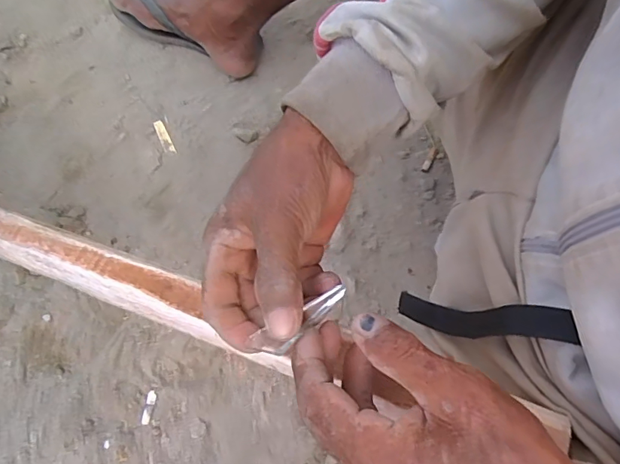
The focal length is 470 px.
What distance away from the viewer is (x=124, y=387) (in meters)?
0.62

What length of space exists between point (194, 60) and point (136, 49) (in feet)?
0.33

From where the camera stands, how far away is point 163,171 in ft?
2.28

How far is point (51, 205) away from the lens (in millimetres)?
674

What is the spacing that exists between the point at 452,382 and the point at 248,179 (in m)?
0.15

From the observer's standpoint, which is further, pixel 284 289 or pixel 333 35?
pixel 333 35

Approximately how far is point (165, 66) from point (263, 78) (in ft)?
0.51

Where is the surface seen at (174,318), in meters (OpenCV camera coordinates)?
(-0.108, 0.069, 0.376)

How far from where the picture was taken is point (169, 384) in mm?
629

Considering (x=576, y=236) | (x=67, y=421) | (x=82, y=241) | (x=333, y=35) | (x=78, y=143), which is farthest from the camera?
(x=78, y=143)

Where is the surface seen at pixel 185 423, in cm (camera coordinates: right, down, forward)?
(-16.2, 24.9, 61.3)

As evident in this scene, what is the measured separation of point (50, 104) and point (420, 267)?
0.60 meters

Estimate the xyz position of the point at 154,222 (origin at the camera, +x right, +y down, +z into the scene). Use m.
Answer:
(-0.223, -0.013, 0.674)

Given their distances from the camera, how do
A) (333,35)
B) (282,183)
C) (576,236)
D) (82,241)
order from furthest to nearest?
(82,241)
(333,35)
(282,183)
(576,236)

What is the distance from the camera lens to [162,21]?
690 millimetres

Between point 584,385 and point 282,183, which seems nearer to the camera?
point 282,183

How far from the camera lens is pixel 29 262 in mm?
421

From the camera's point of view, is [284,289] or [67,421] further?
[67,421]

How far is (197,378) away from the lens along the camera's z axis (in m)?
0.64

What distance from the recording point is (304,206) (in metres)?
0.26

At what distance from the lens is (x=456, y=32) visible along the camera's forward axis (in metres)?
0.30

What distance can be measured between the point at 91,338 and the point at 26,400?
0.11 m

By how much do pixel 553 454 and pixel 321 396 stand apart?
0.10 m
